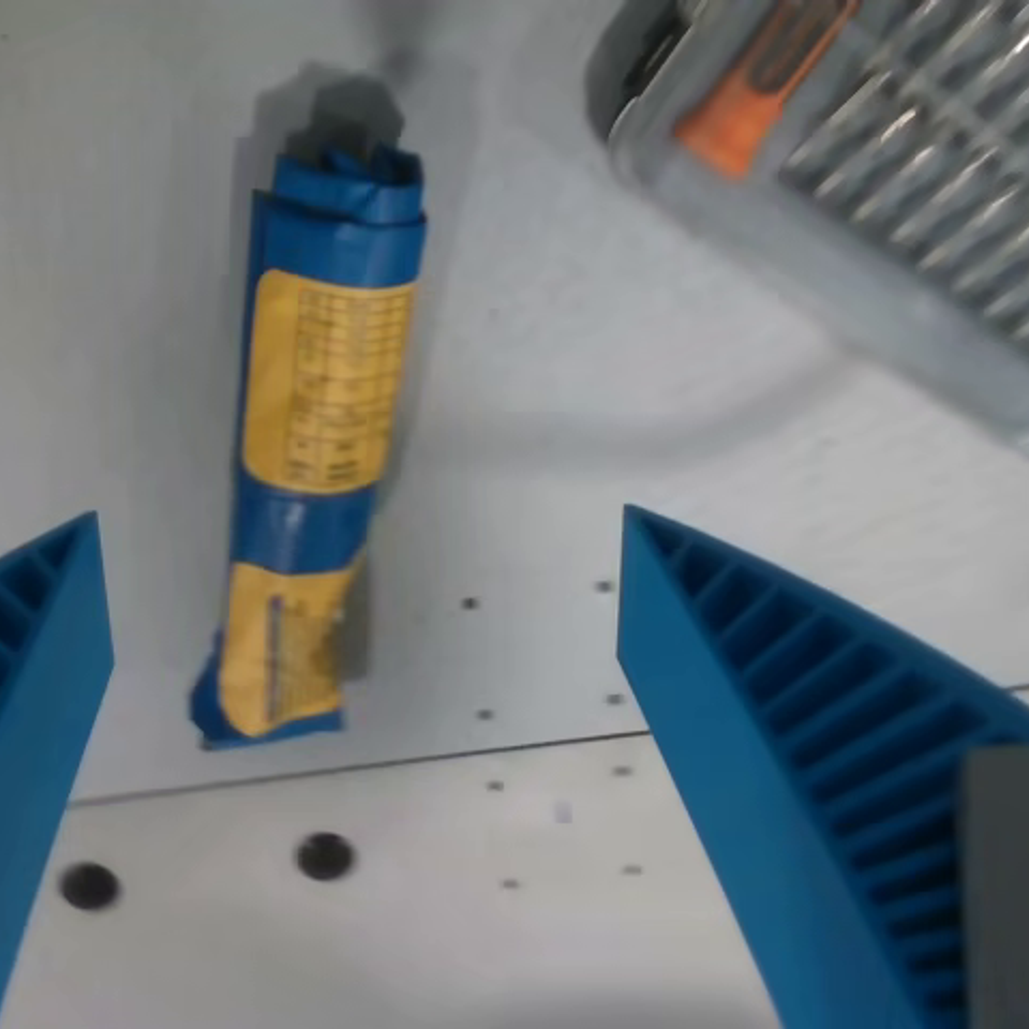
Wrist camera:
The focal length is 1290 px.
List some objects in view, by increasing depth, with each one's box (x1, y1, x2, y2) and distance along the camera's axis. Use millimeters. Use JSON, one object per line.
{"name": "blue rolled plastic package", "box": [191, 146, 427, 748], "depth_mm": 267}
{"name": "orange screwdriver", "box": [675, 0, 860, 180], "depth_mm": 273}

